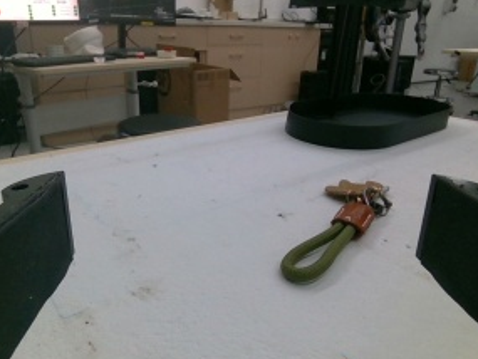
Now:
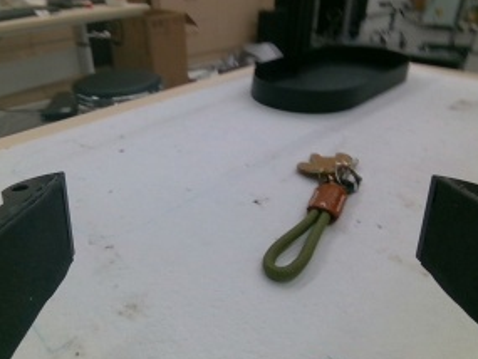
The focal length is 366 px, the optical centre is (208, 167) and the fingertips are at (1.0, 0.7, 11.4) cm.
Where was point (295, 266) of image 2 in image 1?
[314, 268]
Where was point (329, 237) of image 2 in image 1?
[353, 250]
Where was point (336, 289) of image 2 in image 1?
[356, 295]
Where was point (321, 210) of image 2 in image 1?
[345, 223]
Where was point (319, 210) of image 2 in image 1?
[343, 223]
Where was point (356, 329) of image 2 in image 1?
[374, 333]
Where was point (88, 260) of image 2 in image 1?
[110, 248]
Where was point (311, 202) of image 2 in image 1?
[335, 216]
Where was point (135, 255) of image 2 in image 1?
[154, 248]
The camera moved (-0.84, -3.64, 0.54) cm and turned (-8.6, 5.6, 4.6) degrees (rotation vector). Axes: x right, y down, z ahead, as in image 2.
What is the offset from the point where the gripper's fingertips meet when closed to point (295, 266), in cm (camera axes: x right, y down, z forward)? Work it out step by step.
Match in image 1: (314, 268)
Lens distortion: small
Corrected for the turn = (314, 268) rotated by (8.6, -5.6, -4.6) degrees = (279, 202)
Disparity in y = 202 - 266 = -64 px
Pixels from centre = 202 - 167 = 35 px
Depth = (focal length × move down - pixels from centre × move ahead) / disparity = (366 × (-3.64) - 35 × 0.54) / (-64) = (-1332.24 - 18.9) / (-64) = -1351.14 / (-64) = 21.1 cm
Right of the camera = (x - centre x) × depth / focal length = (295 - 208) × 21.1 / 366 = 5.0 cm
Down from the camera = (y - centre y) × depth / focal length = (266 - 167) × 21.1 / 366 = 5.7 cm
From the fingertips = (right, down, depth) - fingertips = (5.0, 5.7, 21.1) - (1.0, 0.7, 11.4) = (4.0, 5.0, 9.7) cm
Would the fingertips close on that exact spot? no
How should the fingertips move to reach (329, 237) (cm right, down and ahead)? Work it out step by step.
Match in image 1: (353, 250)
Lens distortion: small
Corrected for the turn = (353, 250) rotated by (8.6, -5.6, -4.6) degrees = (314, 182)
Disparity in y = 182 - 237 = -55 px
Pixels from centre = 182 - 167 = 15 px
Depth = (focal length × move down - pixels from centre × move ahead) / disparity = (366 × (-3.64) - 15 × 0.54) / (-55) = (-1332.24 - 8.1) / (-55) = -1340.34 / (-55) = 24.4 cm
Right of the camera = (x - centre x) × depth / focal length = (329 - 208) × 24.4 / 366 = 8.1 cm
Down from the camera = (y - centre y) × depth / focal length = (237 - 167) × 24.4 / 366 = 4.7 cm
From the fingertips = (right, down, depth) - fingertips = (8.1, 4.7, 24.4) - (1.0, 0.7, 11.4) = (7.1, 4.0, 13.0) cm
Would the fingertips close on that exact spot? no
